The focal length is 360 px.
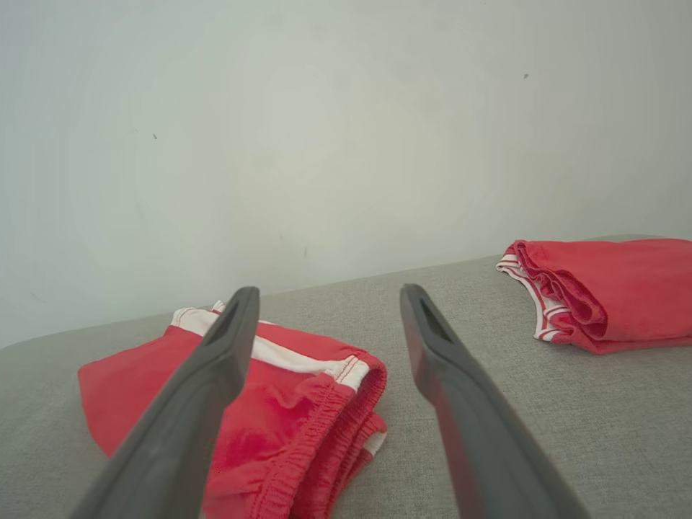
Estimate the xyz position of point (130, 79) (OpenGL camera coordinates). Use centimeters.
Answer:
(-34.1, 28.5, -54.3)

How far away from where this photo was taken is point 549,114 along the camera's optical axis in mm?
526

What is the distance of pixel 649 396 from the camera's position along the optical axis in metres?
0.23

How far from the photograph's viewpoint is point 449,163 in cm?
56.3

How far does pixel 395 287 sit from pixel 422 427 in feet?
0.70

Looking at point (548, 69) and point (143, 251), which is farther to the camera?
point (143, 251)

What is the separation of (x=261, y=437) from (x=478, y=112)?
0.52 m

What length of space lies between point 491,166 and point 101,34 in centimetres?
63.9

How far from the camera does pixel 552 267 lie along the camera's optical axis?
0.34m

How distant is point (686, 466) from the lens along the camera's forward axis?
0.18 metres

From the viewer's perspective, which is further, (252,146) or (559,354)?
(252,146)

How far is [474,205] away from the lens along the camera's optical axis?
58.4 centimetres

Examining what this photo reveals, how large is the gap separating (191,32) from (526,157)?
1.780 feet

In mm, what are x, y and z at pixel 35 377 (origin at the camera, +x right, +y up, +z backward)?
(-383, -146, -418)

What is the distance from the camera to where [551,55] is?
0.50m

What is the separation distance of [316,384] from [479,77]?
19.67 inches

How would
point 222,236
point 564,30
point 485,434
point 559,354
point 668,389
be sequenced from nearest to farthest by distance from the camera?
1. point 485,434
2. point 668,389
3. point 559,354
4. point 564,30
5. point 222,236

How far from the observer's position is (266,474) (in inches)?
6.94

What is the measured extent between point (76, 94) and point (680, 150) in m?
0.96

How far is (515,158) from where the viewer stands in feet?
1.81

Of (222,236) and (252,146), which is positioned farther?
(222,236)

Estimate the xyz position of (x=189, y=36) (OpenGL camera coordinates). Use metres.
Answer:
(-0.235, 0.334, -0.515)

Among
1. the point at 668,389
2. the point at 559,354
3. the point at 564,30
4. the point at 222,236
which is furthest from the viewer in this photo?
the point at 222,236
